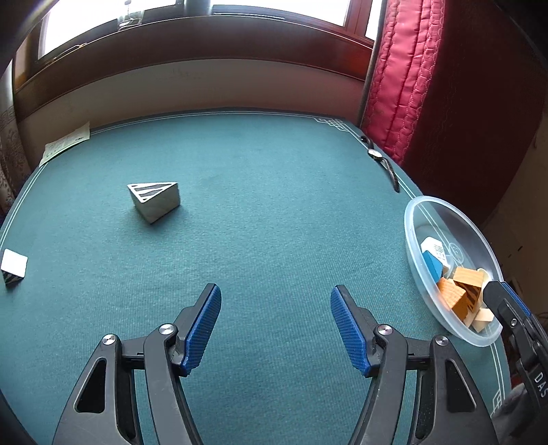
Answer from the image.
Prompt: depth of the spot at <303, 383>
Response: 122 mm.

Prompt: How far does the camera sit from the spot at <383, 257>?
Response: 209 mm.

Prompt: Compare the depth of the spot at <402, 330> and the spot at <345, 136>. Which is farther?
Response: The spot at <345, 136>.

Prompt: Measured from the camera, is the spot at <180, 148> farther than the spot at <187, 270>? Return a boolean.
Response: True

Prompt: How far do you reckon the spot at <368, 241> is from the spot at <303, 383>?
Response: 161 mm.

Prompt: Estimate the camera's range to the spot at <368, 241>.
Response: 219 mm.

